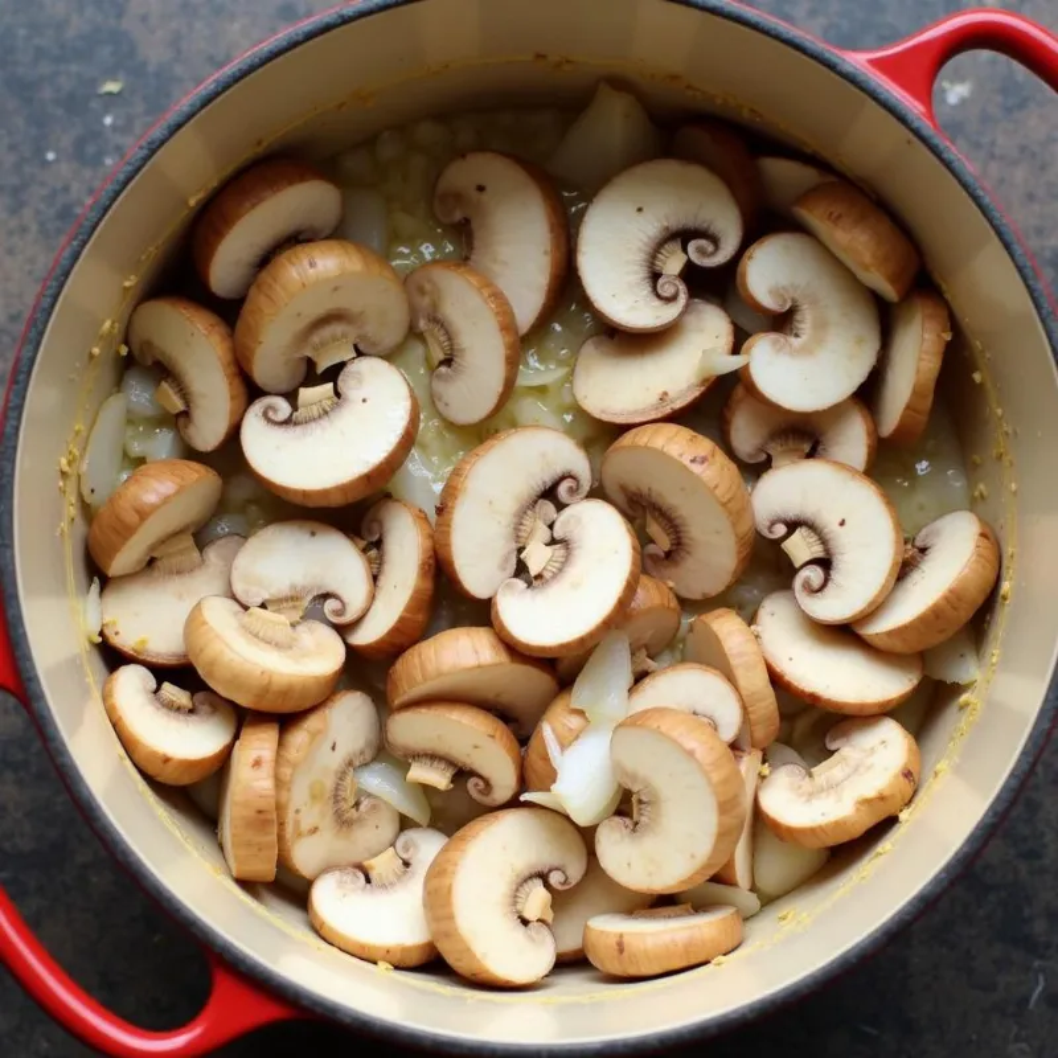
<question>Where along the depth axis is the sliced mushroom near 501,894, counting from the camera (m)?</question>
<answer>Roughly 0.463 m.</answer>
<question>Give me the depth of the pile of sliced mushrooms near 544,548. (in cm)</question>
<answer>Somewhere near 47.6 cm.</answer>
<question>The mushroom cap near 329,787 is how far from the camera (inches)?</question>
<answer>18.6 in or so.</answer>
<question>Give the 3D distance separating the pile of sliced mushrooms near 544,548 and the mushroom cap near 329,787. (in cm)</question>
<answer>About 7.5 cm.</answer>
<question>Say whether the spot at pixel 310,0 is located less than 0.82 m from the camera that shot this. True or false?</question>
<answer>true</answer>
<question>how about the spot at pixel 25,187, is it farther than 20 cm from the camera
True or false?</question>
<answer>true</answer>
